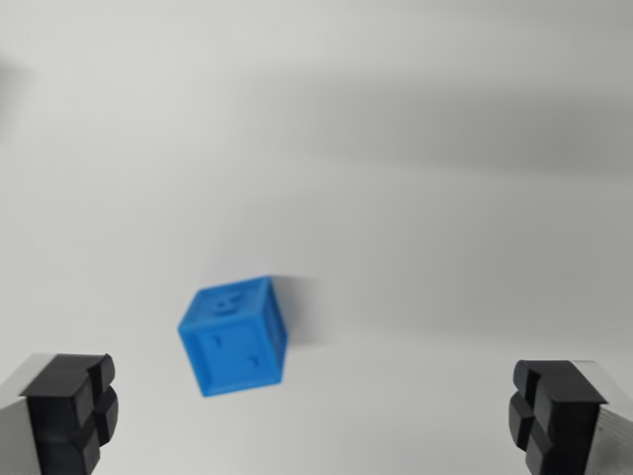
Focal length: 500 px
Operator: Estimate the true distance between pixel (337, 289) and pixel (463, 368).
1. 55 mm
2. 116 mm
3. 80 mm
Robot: 2
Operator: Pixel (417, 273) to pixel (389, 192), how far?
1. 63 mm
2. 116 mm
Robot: 1
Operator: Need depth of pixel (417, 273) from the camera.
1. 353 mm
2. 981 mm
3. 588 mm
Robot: 1
